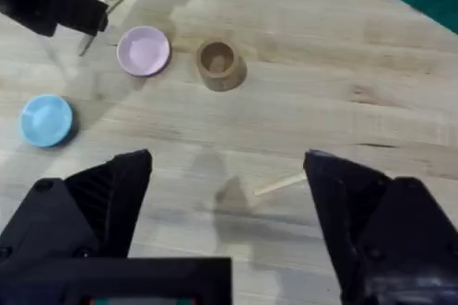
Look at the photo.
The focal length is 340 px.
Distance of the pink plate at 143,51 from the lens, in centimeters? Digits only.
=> 50.7
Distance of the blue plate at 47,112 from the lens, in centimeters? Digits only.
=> 49.9
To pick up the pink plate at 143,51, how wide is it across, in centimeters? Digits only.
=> 7.7
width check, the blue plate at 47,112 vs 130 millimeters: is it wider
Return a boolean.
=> false
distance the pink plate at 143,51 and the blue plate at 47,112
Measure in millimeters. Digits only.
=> 169
